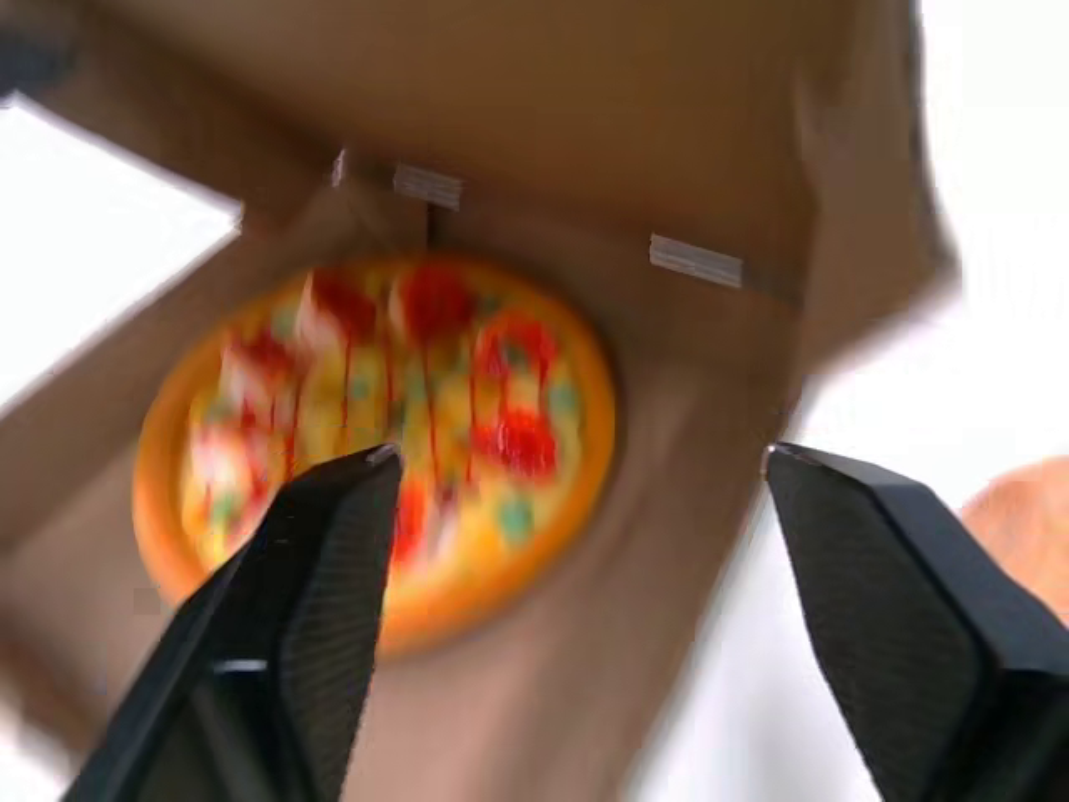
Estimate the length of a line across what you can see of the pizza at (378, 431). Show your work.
True span ≈ 14.3 cm
Edge pixels: (213, 362), (584, 517)
Span in the image = √((584 − 213)² + (517 − 362)²) = 402 px
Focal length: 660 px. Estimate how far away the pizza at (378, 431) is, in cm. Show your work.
Distance from the camera = focal length × true span / span in the image = 660 × 14.3 / 402 = 23.5 cm
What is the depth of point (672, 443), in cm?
22.8
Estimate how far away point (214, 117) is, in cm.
23.7
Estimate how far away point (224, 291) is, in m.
0.272
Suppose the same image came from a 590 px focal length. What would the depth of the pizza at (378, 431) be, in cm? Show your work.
Distance from the camera = focal length × true span / span in the image = 590 × 14.3 / 402 = 21.0 cm
